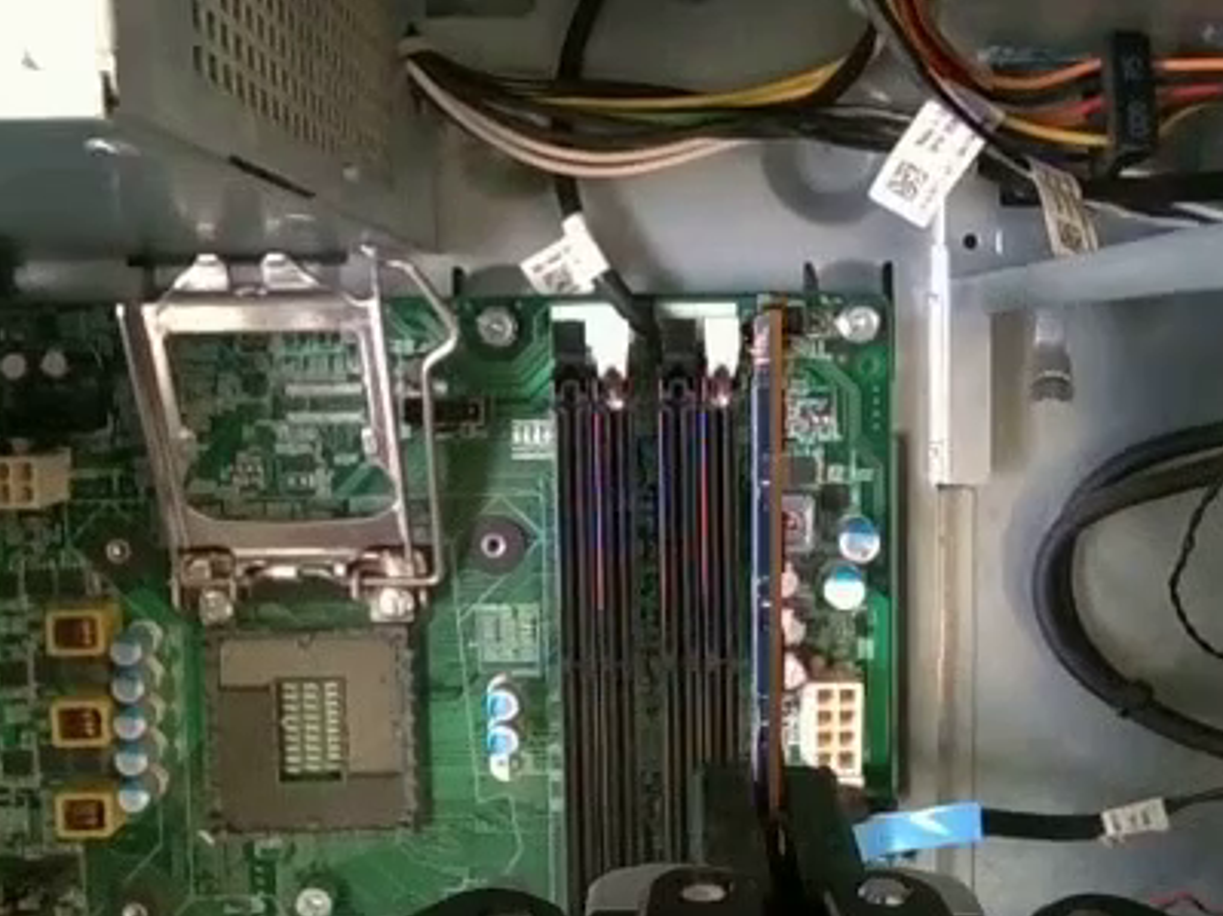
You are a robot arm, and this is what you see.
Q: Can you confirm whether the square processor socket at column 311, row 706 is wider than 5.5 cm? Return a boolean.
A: False
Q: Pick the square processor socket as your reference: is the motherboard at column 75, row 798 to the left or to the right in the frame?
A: Left
